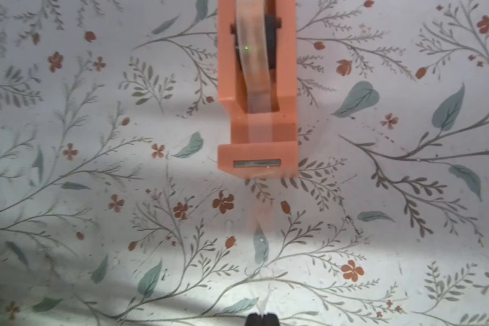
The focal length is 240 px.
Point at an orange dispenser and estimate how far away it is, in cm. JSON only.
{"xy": [257, 32], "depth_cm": 12.0}
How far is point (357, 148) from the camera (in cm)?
17.4
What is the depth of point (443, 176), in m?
0.165
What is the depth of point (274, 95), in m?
0.143
